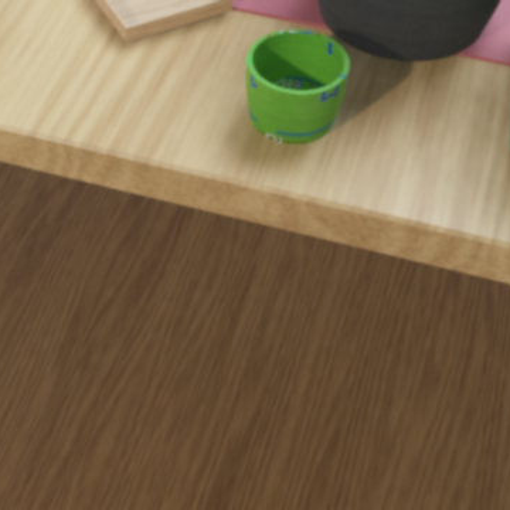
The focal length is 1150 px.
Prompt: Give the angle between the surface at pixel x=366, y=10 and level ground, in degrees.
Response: 80

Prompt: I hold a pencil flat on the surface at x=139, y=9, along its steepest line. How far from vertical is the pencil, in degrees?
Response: 90

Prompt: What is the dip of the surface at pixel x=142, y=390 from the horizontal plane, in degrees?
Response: 0

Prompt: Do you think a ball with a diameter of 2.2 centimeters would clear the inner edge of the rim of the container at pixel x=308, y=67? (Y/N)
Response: Y

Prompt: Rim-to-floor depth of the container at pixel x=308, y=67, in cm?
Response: 2.9

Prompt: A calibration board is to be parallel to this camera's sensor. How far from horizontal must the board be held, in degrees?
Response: 42

